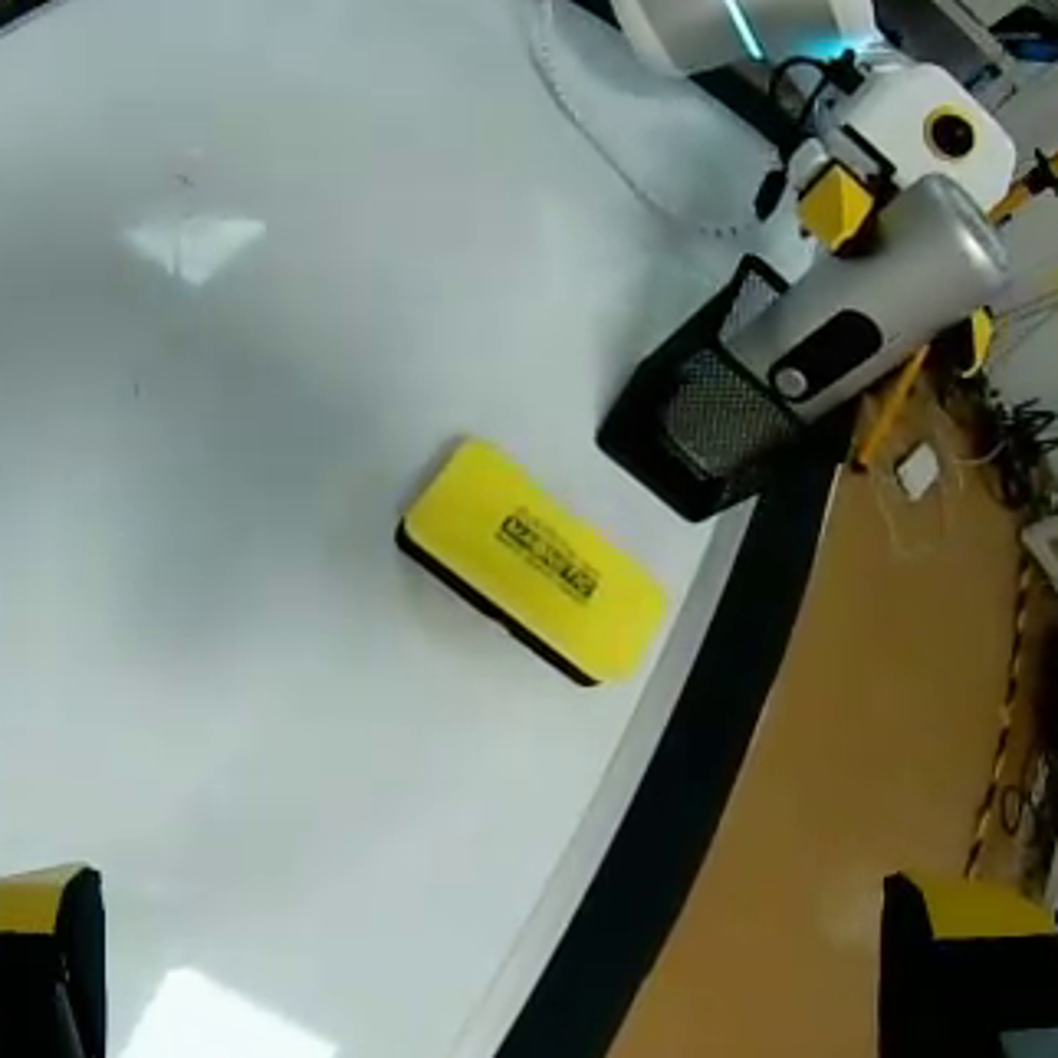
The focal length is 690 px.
the yellow eraser at (530, 566) depth estimate - 271 millimetres
